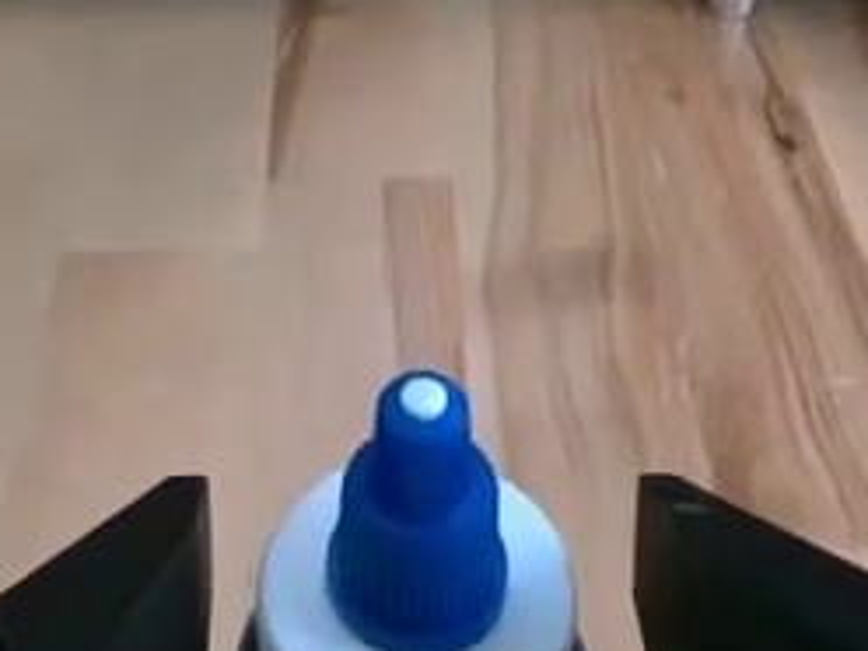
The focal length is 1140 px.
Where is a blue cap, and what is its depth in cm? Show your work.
Pixel: (421, 565)
Edge pixels: (341, 516), (495, 516)
Size in the image = 495 - 341 = 154 px
Real size ≈ 1.1 cm
Distance from the camera = focal length × real size / size in the image = 1140 × 1.1 / 154 = 8.1 cm
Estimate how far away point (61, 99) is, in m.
0.294
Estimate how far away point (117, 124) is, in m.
0.286
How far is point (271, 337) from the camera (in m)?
0.236
